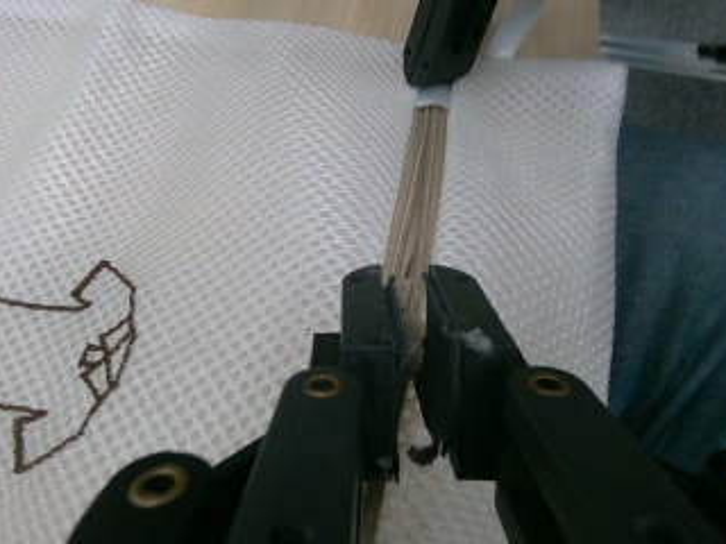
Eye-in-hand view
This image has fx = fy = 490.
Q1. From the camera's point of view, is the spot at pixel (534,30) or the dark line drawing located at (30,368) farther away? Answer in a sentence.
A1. Between the dark line drawing located at (30,368) and the spot at pixel (534,30), the greater distance from the camera belongs to the spot at pixel (534,30).

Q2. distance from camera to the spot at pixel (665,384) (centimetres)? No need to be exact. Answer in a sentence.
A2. The spot at pixel (665,384) sits 21 cm from the camera.

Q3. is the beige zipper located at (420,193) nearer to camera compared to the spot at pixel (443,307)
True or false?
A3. false

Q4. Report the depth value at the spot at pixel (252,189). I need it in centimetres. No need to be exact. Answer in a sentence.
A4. The distance from the camera to the spot at pixel (252,189) is 18 cm.

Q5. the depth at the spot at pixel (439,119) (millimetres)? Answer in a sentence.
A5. From the viewpoint of this photo, the spot at pixel (439,119) is 187 mm away.

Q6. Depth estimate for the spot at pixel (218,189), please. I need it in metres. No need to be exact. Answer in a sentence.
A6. In this image, the depth of the spot at pixel (218,189) is roughly 0.18 m.

